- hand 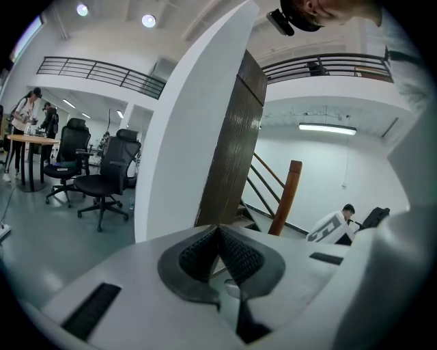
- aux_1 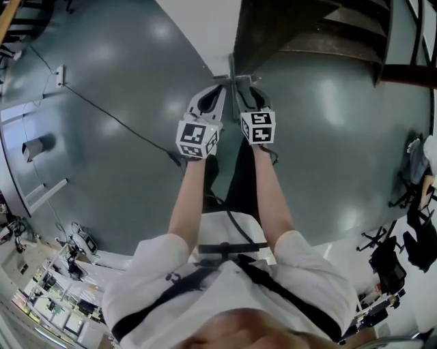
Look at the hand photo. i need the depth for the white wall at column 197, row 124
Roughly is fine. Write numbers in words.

Seventeen centimetres.

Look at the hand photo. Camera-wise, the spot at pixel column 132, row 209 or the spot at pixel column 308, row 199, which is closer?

The spot at pixel column 132, row 209.

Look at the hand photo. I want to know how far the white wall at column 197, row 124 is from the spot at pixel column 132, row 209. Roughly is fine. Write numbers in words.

One hundred eighty centimetres.

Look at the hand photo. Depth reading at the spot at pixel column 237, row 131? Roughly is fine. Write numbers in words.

Twenty-three centimetres.

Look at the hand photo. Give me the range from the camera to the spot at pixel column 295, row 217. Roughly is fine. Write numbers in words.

One hundred ninety-seven centimetres.

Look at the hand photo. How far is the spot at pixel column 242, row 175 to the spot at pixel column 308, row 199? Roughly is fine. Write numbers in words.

Two hundred fifty-nine centimetres.

